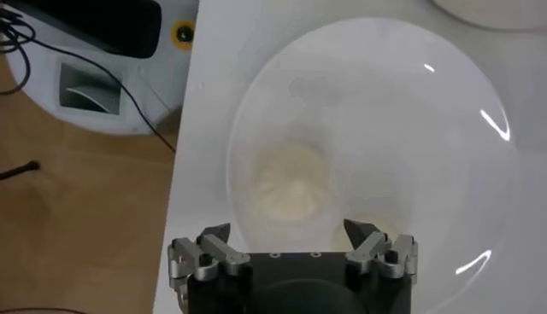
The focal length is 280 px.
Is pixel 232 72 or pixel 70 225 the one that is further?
pixel 70 225

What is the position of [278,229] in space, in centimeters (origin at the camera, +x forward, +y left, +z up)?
(29.7, -0.3, -7.0)

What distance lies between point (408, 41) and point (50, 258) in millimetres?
1284

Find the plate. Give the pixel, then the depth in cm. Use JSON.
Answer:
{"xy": [479, 171], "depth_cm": 31.0}

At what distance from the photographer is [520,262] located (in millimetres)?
325

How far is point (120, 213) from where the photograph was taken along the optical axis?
1.022 metres

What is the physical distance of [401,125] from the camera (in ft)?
1.019

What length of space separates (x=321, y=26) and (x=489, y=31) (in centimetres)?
19.9

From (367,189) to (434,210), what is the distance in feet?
0.265

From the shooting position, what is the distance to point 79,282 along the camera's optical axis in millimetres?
1015

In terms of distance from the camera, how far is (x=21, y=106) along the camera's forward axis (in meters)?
1.002

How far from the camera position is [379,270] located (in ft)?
0.497

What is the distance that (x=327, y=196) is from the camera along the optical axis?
307 mm

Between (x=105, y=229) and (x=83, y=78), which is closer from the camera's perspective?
(x=83, y=78)

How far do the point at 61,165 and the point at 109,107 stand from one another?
410mm

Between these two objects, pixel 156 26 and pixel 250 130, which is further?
pixel 156 26

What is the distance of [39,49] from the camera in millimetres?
770

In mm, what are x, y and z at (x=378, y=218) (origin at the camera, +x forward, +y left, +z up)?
(310, -113, -61)
